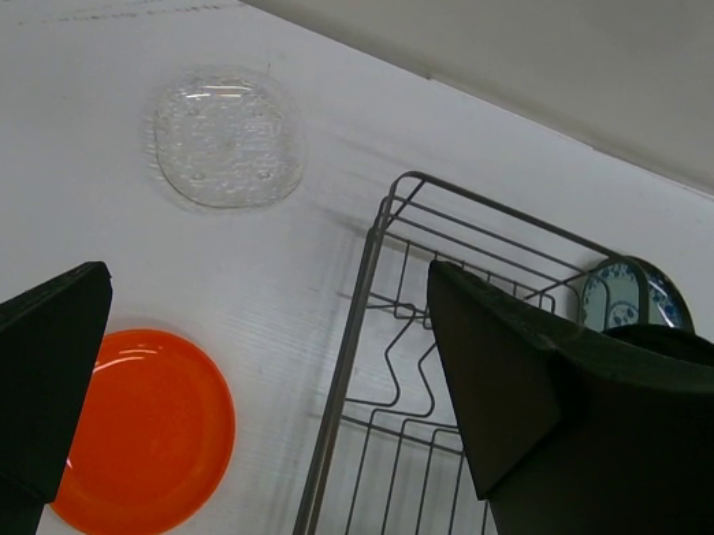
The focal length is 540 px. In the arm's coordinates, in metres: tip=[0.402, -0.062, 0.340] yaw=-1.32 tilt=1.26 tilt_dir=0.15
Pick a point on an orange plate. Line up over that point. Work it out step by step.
Orange plate: pixel (152, 446)
Going straight down, the gripper lands at: (169, 365)
Offset right in the picture ≈ -0.008 m
Offset up in the picture ≈ -0.061 m
Picture right, in the arm's axes = (cos(yaw), sin(yaw)) = (cos(-1.32), sin(-1.32)) = (0.248, -0.969)
Picture up, in the arm's axes = (-sin(yaw), cos(yaw)) = (0.969, 0.248)
Move = offset right × picture right + offset up × picture up = -0.008 × (0.248, -0.969) + (-0.061) × (0.969, 0.248) = (-0.061, -0.007) m
Goal = tip + move = (0.402, -0.062) + (-0.061, -0.007) = (0.341, -0.069) m
Length of the move = √((-0.061)² + (-0.007)²) = 0.061 m
Lined up before the move (within 0.02 m)? 0.061 ≥ 0.02, so no
